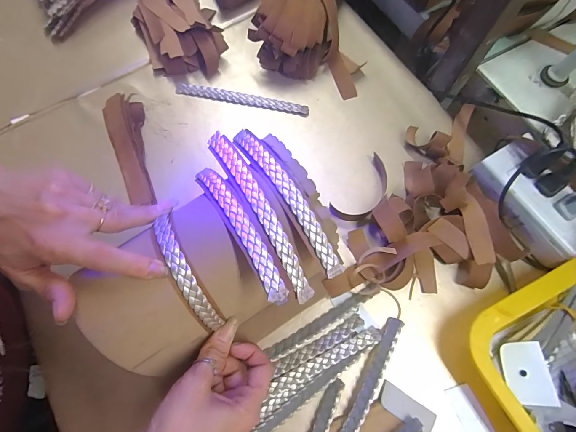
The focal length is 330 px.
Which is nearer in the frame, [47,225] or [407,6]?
[47,225]

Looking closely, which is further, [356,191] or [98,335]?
[356,191]

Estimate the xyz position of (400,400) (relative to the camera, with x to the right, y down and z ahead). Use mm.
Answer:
(100, 166, 309)

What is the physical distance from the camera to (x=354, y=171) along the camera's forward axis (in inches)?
15.41

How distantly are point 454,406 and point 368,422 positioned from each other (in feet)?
0.261

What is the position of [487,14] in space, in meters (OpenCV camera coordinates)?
(0.185, -0.189, 0.328)

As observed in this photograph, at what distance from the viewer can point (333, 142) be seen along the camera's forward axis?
1.319 feet

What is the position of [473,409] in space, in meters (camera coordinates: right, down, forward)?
(0.164, 0.173, 0.312)

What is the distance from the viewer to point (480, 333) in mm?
300

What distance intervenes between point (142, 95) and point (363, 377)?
1.345 ft

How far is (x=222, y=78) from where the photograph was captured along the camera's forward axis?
0.429 meters

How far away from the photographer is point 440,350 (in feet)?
1.084

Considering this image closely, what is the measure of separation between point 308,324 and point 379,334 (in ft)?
0.221

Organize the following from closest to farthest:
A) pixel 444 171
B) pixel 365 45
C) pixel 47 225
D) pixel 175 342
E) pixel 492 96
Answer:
pixel 47 225
pixel 175 342
pixel 444 171
pixel 492 96
pixel 365 45

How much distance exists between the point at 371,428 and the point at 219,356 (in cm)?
14.9

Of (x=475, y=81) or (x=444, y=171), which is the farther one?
(x=475, y=81)

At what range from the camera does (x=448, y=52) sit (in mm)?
390

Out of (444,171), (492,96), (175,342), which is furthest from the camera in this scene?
(492,96)

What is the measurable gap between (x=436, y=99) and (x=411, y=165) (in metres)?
0.103

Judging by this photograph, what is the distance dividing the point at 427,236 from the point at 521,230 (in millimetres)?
100

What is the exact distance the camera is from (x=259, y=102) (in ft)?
1.361

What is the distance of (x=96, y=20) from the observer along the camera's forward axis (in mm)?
463

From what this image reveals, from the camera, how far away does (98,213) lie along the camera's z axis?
0.775 feet
